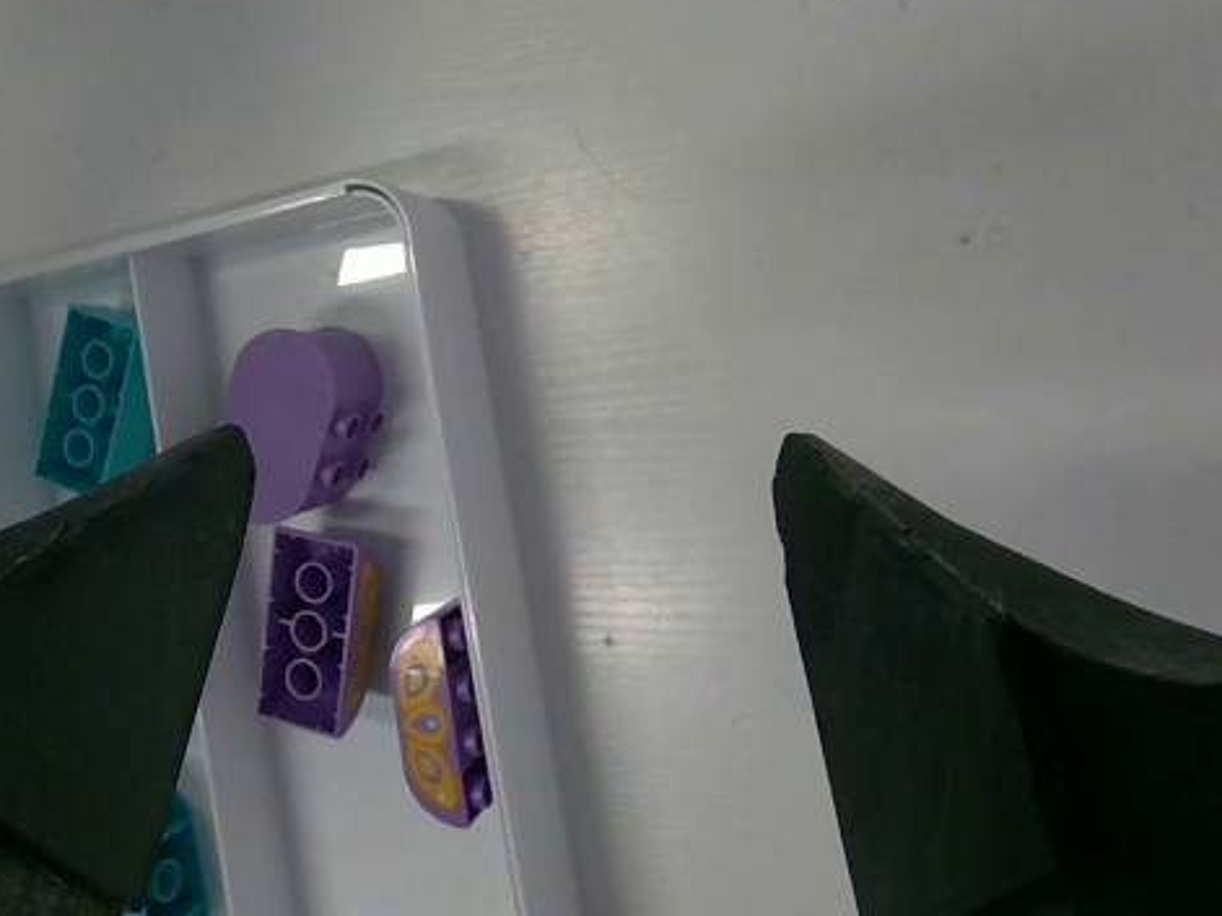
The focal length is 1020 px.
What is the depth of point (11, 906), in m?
0.085
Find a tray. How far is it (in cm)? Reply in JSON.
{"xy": [325, 855], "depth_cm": 35.3}
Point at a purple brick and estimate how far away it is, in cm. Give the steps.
Pixel: (325, 579)
Opposite edges: (312, 731), (331, 537)
Span in the image = sqrt((331 - 312)**2 + (731 - 537)**2) = 195 px
Real span ~ 6.3 cm
Depth = focal length * real span / span in the image = 1020 * 6.3 / 195 = 33.0 cm
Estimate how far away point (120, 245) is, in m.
0.336
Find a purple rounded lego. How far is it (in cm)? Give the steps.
Pixel: (434, 696)
Opposite edges: (422, 620), (455, 825)
Span in the image = sqrt((455 - 422)**2 + (825 - 620)**2) = 208 px
Real span ~ 6.1 cm
Depth = focal length * real span / span in the image = 1020 * 6.1 / 208 = 29.9 cm
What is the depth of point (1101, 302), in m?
0.279
